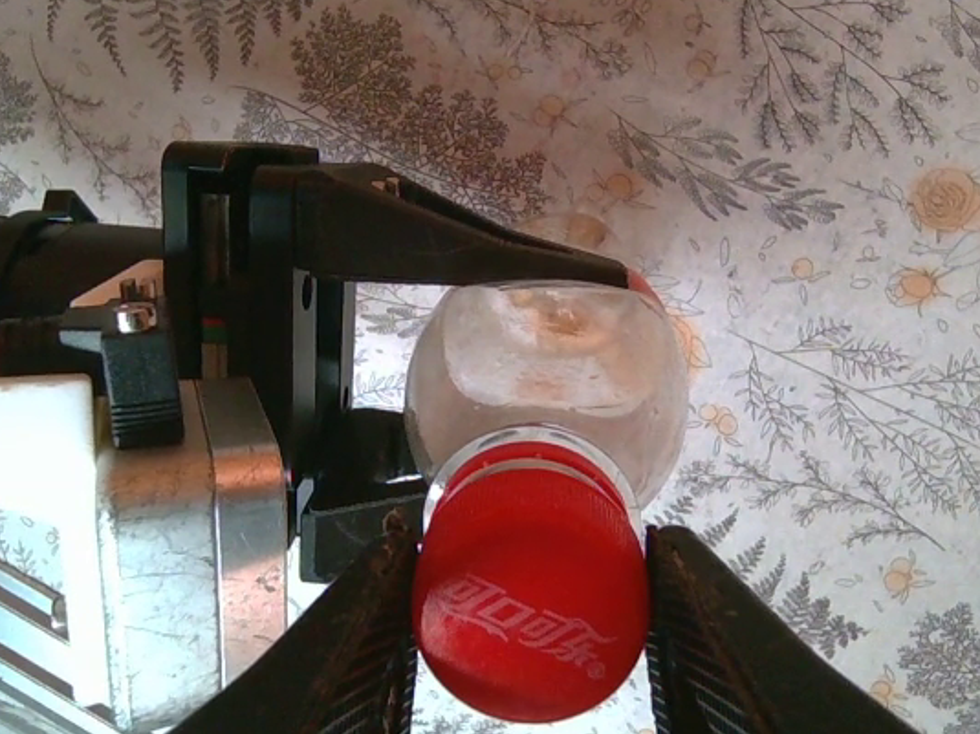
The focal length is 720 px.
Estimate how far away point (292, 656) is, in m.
0.061
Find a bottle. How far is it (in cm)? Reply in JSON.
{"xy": [544, 394], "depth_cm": 14.7}
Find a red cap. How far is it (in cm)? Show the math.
Pixel: (533, 584)
Opposite edges: (530, 443), (530, 722)
Size in the image = 722 − 443 = 279 px
True size ≈ 3.4 cm
Depth = focal length × true size / size in the image = 720 × 3.4 / 279 = 8.8 cm
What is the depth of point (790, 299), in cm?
31.6
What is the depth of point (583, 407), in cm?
14.7
